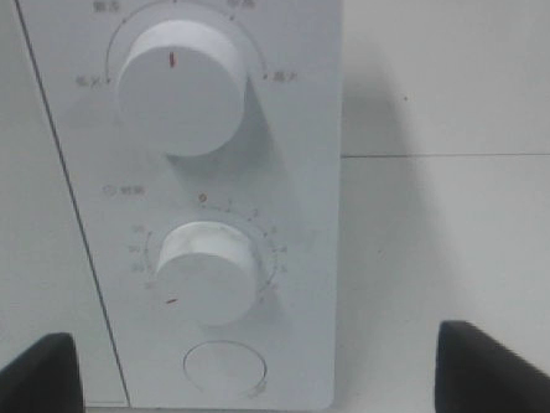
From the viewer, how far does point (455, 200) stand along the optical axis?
45.0 cm

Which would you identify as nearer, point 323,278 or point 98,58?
point 98,58

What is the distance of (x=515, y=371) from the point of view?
10.4 cm

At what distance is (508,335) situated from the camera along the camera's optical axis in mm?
348

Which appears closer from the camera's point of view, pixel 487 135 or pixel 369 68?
pixel 487 135

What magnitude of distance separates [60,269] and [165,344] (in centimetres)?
5.4

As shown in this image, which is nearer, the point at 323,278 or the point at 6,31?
the point at 6,31

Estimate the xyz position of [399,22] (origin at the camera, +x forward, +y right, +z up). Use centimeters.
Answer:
(72.5, 14.3, 21.1)

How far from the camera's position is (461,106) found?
0.567 m

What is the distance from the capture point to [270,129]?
19.6cm

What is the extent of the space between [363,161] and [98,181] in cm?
30.9

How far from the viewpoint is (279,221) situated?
0.218 meters

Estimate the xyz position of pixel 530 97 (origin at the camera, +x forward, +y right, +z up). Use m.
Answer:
(0.583, 0.234, 0.100)

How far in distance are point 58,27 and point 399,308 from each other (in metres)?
0.251

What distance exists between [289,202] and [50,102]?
8.4 cm

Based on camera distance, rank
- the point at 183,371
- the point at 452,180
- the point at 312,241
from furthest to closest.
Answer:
the point at 452,180, the point at 183,371, the point at 312,241

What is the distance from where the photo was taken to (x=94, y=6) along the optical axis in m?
0.176

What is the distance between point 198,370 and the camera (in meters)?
0.264

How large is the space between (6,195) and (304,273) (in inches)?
4.33

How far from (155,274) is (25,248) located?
5.4 centimetres

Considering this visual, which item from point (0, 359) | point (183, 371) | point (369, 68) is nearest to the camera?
point (0, 359)

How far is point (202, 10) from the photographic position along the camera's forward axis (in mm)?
176

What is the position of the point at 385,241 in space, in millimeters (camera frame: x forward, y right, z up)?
(410, 72, -23)
